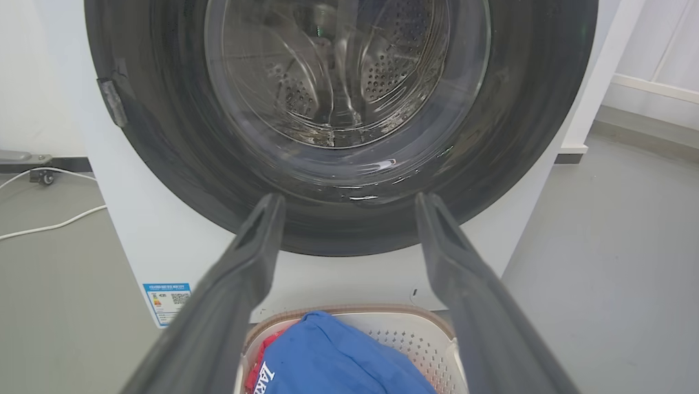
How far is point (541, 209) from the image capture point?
99.2 centimetres

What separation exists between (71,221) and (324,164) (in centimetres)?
79.2

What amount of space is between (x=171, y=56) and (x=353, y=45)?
19.7cm

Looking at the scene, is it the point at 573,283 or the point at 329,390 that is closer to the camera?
the point at 329,390

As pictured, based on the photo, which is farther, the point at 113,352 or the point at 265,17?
the point at 113,352

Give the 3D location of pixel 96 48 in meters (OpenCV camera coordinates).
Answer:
(-0.235, -0.138, 0.303)

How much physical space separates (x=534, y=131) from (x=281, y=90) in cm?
30.5

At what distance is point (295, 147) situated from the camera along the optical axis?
1.483 ft

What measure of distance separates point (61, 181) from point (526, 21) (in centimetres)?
125.1

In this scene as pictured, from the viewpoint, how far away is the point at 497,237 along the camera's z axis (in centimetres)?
55.2

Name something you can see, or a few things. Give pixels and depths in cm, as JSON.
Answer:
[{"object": "door", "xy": [535, 82], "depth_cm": 35.7}]

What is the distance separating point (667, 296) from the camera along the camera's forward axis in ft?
2.449

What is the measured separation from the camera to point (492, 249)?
568 millimetres

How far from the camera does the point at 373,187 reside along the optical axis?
436 mm

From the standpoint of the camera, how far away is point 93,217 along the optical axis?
34.57 inches

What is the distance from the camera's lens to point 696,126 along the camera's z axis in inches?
54.24

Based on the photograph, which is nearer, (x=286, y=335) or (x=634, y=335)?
(x=286, y=335)

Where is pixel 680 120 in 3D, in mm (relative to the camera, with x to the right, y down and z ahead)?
(1490, -343, 1424)
